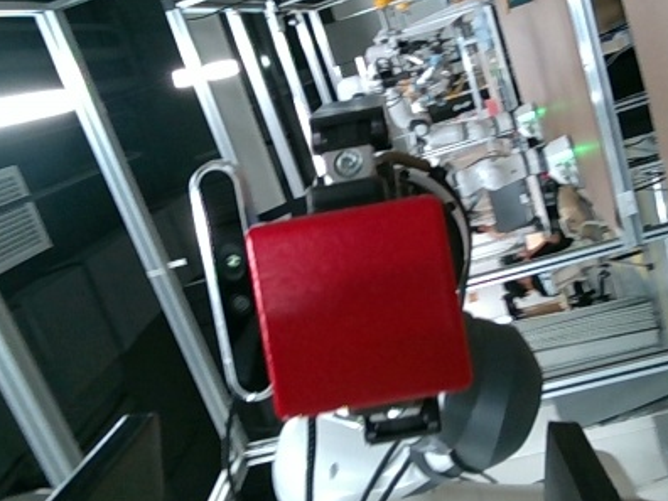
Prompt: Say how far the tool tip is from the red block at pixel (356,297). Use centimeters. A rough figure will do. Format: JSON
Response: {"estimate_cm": 3}

